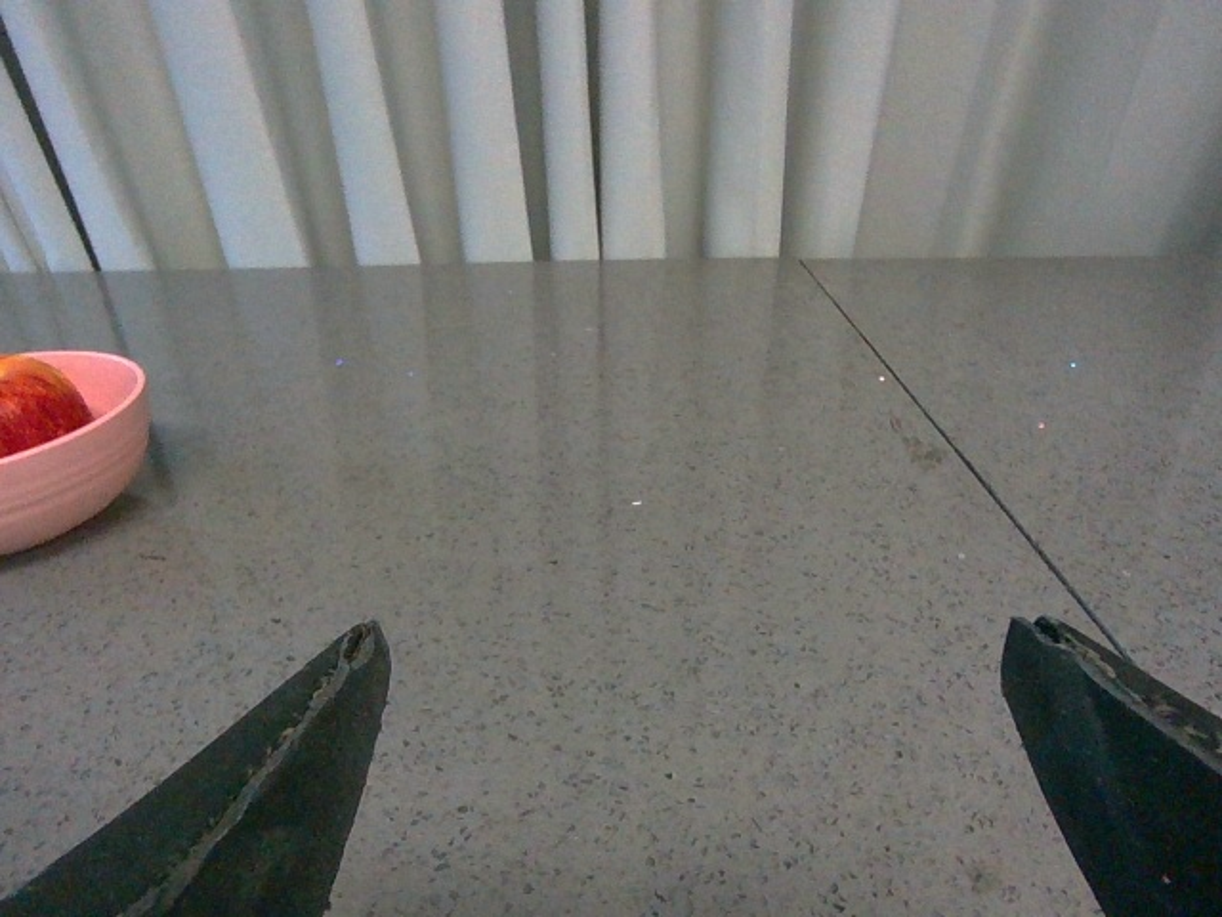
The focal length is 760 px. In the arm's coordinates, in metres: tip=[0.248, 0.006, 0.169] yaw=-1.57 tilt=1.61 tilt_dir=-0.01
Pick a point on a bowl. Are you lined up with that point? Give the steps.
Bowl: pixel (58, 478)
Going straight down, the gripper lands: below the image
Error right in the image ≈ -0.231 m
Error up in the image ≈ 0.185 m
Image right, in the arm's axes = (cos(yaw), sin(yaw)) = (cos(-1.57), sin(-1.57)) = (0.001, -1.000)
Image up, in the arm's axes = (-sin(yaw), cos(yaw)) = (1.000, 0.001)
Move = error right · image right + error up · image up = -0.231 · (0.001, -1.000) + 0.185 · (1.000, 0.001) = (0.185, 0.231) m
New position = tip + move = (0.248, 0.006) + (0.185, 0.231) = (0.433, 0.237) m
Length of the move = √(0.185² + 0.231²) = 0.296 m
Lined up (within 0.02 m)? 0.296 ≥ 0.02, so no
